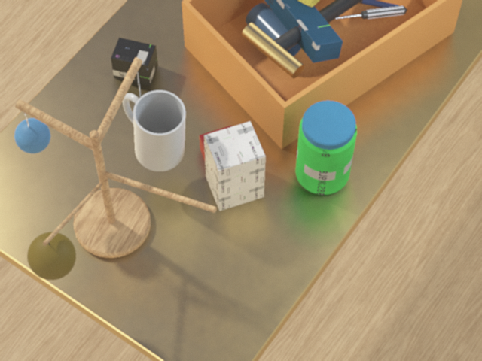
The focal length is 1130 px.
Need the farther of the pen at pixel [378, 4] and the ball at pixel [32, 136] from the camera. the pen
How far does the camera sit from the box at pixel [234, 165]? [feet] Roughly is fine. 5 feet
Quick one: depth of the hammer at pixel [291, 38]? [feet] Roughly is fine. 6 feet
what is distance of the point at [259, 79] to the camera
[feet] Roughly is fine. 6 feet
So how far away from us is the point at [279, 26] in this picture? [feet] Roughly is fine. 6 feet
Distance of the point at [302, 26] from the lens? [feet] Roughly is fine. 6 feet
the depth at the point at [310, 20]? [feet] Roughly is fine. 6 feet
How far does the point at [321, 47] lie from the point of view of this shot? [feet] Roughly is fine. 6 feet
